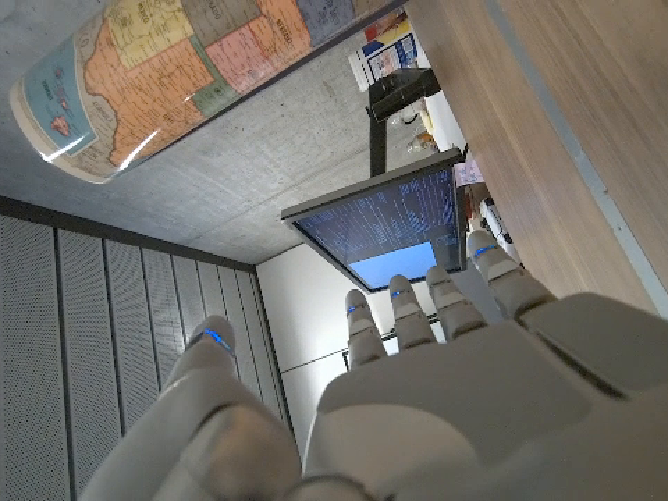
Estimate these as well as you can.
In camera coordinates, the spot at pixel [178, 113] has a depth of 0.328m.
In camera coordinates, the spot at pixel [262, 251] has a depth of 2.500m.
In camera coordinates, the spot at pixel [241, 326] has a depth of 2.232m.
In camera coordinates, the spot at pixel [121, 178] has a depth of 1.394m.
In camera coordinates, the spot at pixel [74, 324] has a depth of 1.313m.
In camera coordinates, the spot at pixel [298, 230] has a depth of 0.691m.
